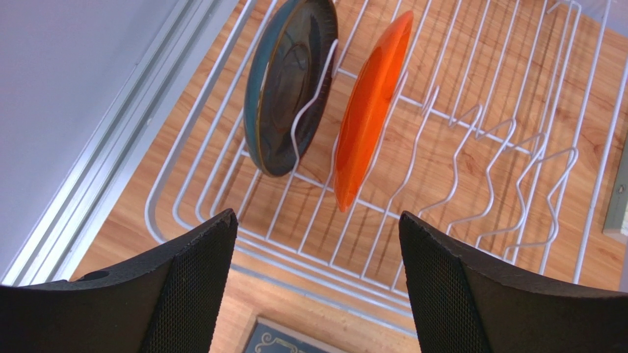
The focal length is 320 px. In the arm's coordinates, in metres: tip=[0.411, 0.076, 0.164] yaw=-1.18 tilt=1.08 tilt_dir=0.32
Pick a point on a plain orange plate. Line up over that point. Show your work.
Plain orange plate: at (368, 110)
Spot straight below the gripper: (296, 231)
Gap right in the image: about 0.028 m
Gap up in the image: about 0.060 m
Image right, in the arm's axes = (cos(yaw), sin(yaw)) = (cos(-1.18), sin(-1.18)) = (0.381, -0.925)
Image up, in the arm's axes = (-sin(yaw), cos(yaw)) = (0.925, 0.381)
Move = gap right * image right + gap up * image up = 0.028 * (0.381, -0.925) + 0.060 * (0.925, 0.381) = (0.066, -0.003) m
New position = tip + move = (0.411, 0.076) + (0.066, -0.003) = (0.477, 0.073) m
Length of the move = sqrt(0.066^2 + (-0.003)^2) = 0.066 m
Lined up before moving (within 0.02 m)? 0.066 >= 0.02, so no
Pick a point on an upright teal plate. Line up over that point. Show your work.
Upright teal plate: at (284, 88)
Spot straight below the gripper: (296, 231)
Gap right in the image: about -0.017 m
Gap up in the image: about 0.099 m
Image right, in the arm's axes = (cos(yaw), sin(yaw)) = (cos(-1.18), sin(-1.18)) = (0.381, -0.925)
Image up, in the arm's axes = (-sin(yaw), cos(yaw)) = (0.925, 0.381)
Move = gap right * image right + gap up * image up = -0.017 * (0.381, -0.925) + 0.099 * (0.925, 0.381) = (0.085, 0.053) m
New position = tip + move = (0.411, 0.076) + (0.085, 0.053) = (0.496, 0.129) m
Length of the move = sqrt(0.085^2 + 0.053^2) = 0.100 m
Lined up before moving (within 0.02 m)? 0.100 >= 0.02, so no
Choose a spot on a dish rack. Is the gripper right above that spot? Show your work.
Dish rack: at (455, 170)
Spot straight below the gripper: (296, 231)
Gap right in the image: about 0.160 m
Gap up in the image: about 0.064 m
Image right, in the arm's axes = (cos(yaw), sin(yaw)) = (cos(-1.18), sin(-1.18)) = (0.381, -0.925)
Image up, in the arm's axes = (-sin(yaw), cos(yaw)) = (0.925, 0.381)
Move = gap right * image right + gap up * image up = 0.160 * (0.381, -0.925) + 0.064 * (0.925, 0.381) = (0.120, -0.124) m
New position = tip + move = (0.411, 0.076) + (0.120, -0.124) = (0.531, -0.048) m
Length of the move = sqrt(0.120^2 + (-0.124)^2) = 0.173 m
Lined up (within 0.02 m)? 0.173 >= 0.02, so no
